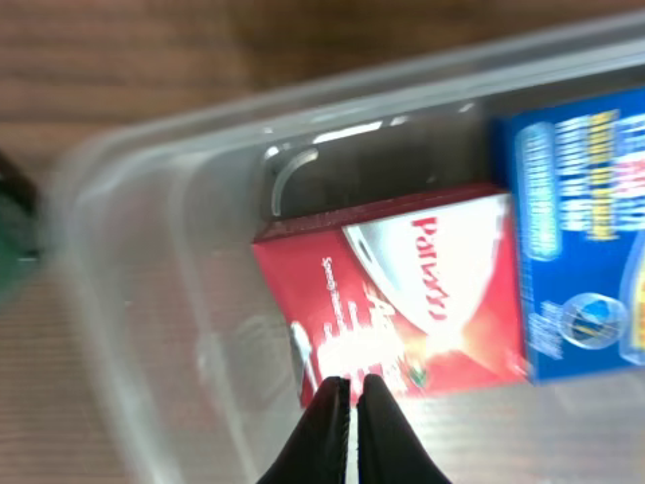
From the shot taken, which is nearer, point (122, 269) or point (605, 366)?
point (605, 366)

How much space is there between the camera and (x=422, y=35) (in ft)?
0.520

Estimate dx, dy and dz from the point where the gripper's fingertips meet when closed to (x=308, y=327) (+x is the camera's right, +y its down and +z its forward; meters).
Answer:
(-0.008, -0.004, 0.057)

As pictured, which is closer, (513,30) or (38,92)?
(513,30)

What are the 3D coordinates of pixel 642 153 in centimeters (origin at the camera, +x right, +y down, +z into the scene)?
(10.1, -2.8, 13.2)

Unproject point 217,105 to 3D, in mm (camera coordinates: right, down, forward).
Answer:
(-41, -53, 173)

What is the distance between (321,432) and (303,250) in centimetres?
8.3

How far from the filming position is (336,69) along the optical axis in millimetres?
165

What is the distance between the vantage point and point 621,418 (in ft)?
0.642

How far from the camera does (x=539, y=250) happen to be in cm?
14.3

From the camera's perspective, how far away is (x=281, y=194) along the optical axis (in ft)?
0.590

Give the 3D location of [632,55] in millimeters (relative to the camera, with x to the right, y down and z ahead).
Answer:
(114, -68, 154)

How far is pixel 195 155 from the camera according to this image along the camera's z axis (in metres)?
0.179

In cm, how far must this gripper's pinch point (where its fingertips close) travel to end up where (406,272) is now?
6.0

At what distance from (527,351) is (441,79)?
0.346ft

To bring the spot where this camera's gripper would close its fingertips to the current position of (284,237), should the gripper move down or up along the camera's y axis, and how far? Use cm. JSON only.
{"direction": "up", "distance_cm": 3.5}

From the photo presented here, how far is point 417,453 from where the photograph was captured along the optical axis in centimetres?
6.0

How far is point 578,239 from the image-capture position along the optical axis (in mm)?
141

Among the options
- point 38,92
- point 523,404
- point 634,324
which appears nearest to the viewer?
point 634,324

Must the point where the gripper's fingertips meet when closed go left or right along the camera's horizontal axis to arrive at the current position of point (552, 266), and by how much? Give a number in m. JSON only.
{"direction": "right", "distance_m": 0.075}

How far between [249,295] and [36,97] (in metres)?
0.116

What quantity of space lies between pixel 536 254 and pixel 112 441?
21.8 centimetres

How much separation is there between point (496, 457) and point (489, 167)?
142mm

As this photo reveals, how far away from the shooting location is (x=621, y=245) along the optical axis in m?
0.141

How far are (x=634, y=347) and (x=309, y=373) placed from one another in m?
0.118

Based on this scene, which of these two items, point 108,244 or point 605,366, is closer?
point 605,366

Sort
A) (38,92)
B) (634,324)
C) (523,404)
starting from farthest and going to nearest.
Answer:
(523,404)
(38,92)
(634,324)
